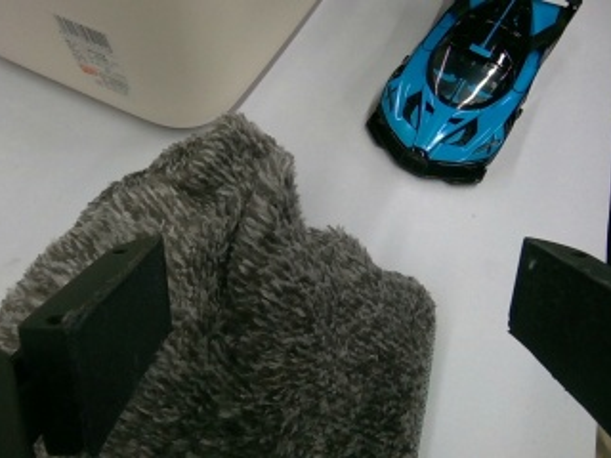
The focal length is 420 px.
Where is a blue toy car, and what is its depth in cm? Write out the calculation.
Position in the image: (445, 115)
Opposite edges: (420, 43), (521, 100)
Span in the image = √((521 − 420)² + (100 − 43)²) = 116 px
True span ≈ 6.3 cm
Distance from the camera = focal length × true span / span in the image = 420 × 6.3 / 116 = 22.8 cm
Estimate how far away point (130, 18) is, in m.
0.151
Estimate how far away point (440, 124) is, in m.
0.208
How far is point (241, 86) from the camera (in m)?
0.220
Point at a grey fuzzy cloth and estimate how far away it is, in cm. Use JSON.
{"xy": [287, 373], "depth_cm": 11.0}
